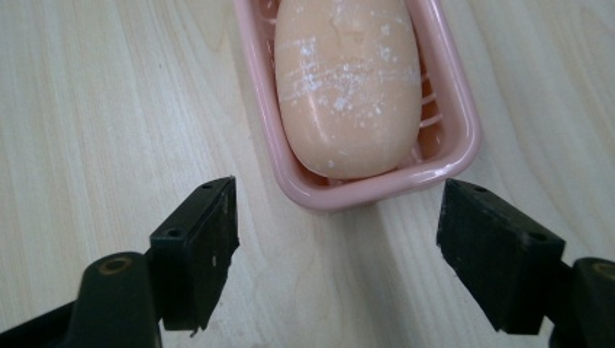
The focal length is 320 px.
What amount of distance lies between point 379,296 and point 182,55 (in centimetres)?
16.5

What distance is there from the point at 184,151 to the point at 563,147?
0.190 meters

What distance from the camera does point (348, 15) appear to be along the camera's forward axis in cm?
12.1

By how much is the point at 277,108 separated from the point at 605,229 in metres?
0.161

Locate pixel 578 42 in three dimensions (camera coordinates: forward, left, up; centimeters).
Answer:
(15.6, -13.5, 6.5)

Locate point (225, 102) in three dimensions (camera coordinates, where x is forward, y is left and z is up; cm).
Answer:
(17.0, 4.4, 3.8)

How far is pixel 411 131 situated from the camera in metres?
0.121

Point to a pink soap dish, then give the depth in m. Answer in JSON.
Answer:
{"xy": [453, 109], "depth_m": 0.129}

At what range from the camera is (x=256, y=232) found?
0.525 feet

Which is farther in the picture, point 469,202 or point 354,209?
point 354,209

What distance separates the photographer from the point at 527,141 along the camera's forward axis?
154 millimetres

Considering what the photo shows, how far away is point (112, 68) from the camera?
0.585ft

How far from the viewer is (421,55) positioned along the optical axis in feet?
0.462

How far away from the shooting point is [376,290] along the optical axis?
0.152 meters

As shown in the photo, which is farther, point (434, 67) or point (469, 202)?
point (434, 67)

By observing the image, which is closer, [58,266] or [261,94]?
[261,94]

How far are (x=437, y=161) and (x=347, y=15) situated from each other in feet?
0.219

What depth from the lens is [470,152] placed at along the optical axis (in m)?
0.122
